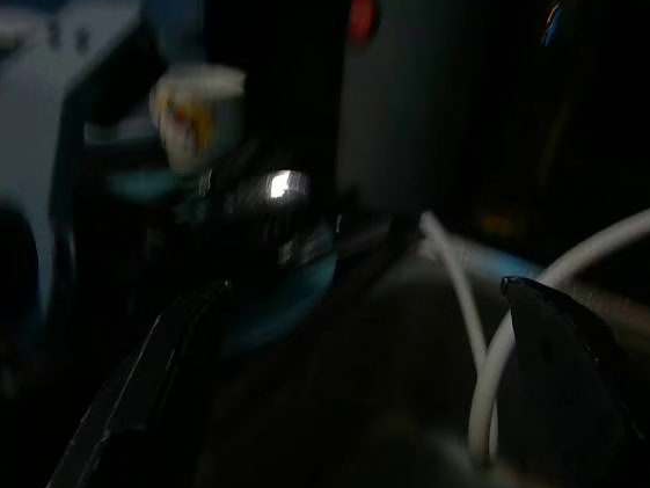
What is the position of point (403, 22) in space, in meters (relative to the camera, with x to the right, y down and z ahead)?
(0.057, -0.160, 0.331)

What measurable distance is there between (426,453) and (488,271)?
0.611 ft

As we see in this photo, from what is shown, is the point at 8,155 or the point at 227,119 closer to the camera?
the point at 8,155

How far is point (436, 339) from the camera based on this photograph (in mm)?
400

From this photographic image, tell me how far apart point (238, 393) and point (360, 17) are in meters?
0.281

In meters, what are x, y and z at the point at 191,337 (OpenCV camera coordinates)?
(-0.023, 0.016, 0.081)

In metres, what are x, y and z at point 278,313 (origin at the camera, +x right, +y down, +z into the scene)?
(-0.025, 0.037, 0.256)

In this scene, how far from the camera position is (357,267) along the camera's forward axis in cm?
37.0

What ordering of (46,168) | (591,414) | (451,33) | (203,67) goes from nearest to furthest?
(591,414) < (46,168) < (451,33) < (203,67)

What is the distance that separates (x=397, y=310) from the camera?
385mm

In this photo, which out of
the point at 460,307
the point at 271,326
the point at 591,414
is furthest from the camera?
the point at 460,307

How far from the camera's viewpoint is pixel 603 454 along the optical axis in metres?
0.071

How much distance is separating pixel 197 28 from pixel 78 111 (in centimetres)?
42.0

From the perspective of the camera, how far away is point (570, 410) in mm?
80

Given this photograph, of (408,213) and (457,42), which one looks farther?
(408,213)

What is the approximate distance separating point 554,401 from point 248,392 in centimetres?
20.6

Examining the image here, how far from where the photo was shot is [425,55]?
34.0cm

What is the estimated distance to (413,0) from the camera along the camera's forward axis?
32.1 centimetres

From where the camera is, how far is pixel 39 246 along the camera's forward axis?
0.155 meters

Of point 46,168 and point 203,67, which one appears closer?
point 46,168

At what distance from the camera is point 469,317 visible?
1.248 ft

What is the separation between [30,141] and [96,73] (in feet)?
0.106

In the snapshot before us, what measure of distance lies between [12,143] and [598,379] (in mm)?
182
